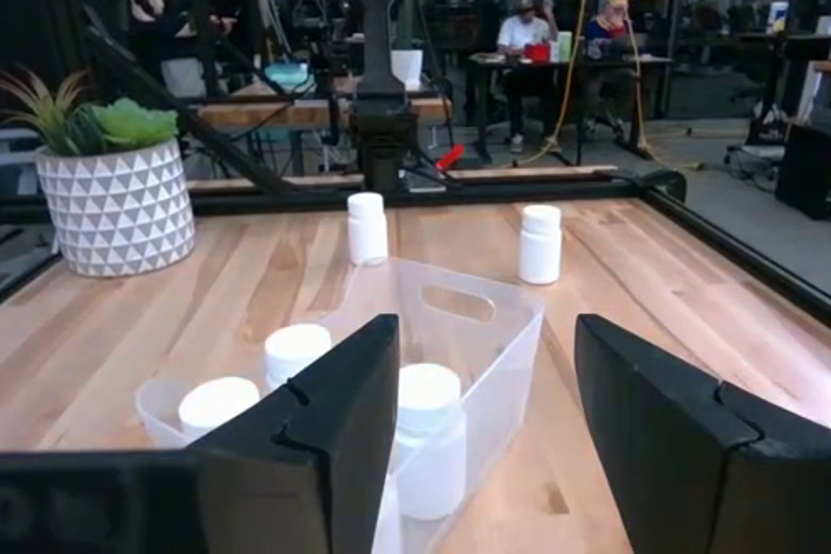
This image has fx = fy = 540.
Which way along the image's horizontal axis does the round white cap at <301, 342> need to go to meet the bottle at <541, 219>? Reply with left or right.
Answer: right
Which way does the bottle at <541, 219> need to move relative to the camera to reach the round white cap at <301, 342>, farther or closer?
Answer: closer
I need the image direction: is the round white cap at <301, 342> up or down from the bottle at <541, 219> in this shot?
Answer: down
